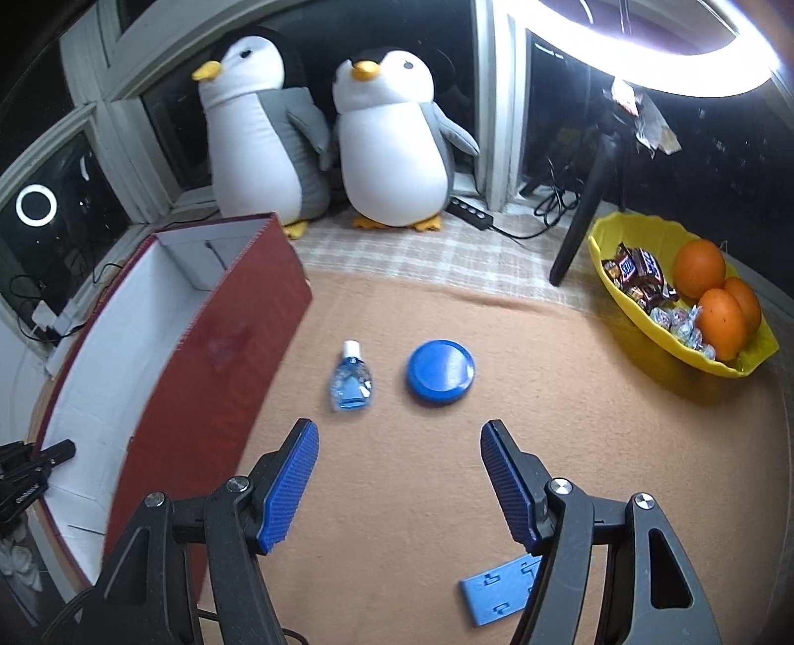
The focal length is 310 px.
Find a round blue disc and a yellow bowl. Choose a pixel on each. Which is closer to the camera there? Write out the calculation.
Round blue disc: pixel (439, 366), depth ~ 22.4 cm
Yellow bowl: pixel (635, 225), depth ~ 26.0 cm
Compare the depths: 22.4 < 26.0
Answer: round blue disc
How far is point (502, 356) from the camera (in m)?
0.237
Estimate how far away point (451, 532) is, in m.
0.170
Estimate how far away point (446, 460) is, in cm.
19.8
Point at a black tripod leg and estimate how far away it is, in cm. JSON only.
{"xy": [610, 146], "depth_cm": 18.0}
